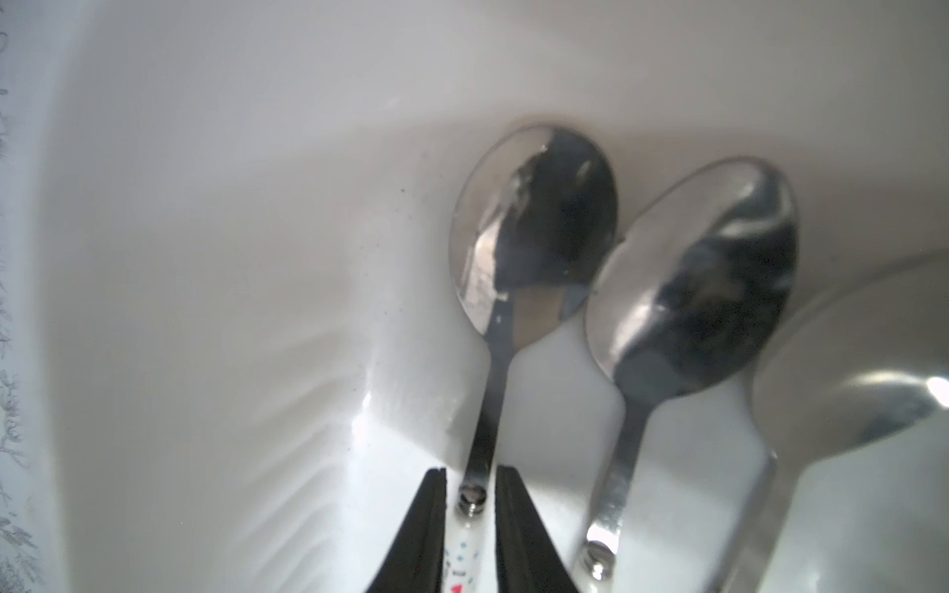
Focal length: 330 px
- distance left right from fingers to the spoon at column 693, row 282 (centimeters)? Answer in a sentence.
- The off-center distance of the spoon at column 693, row 282 from the gripper centerline is 4.9 cm right.
- How deep is the spoon at column 693, row 282 relative to the fingertips, in the gripper's pointing direction (centimeters)? Answer in a sentence.
- The spoon at column 693, row 282 lies ahead of the gripper tips, along the gripper axis, by 0.5 cm.
- In the end effector's frame, what's the up/down move from the current aim to the spoon at column 693, row 282 (centimeters)? Answer in a sentence.
- In the tool frame, the up-or-down offset from the tool line to the spoon at column 693, row 282 is 5.7 cm up.
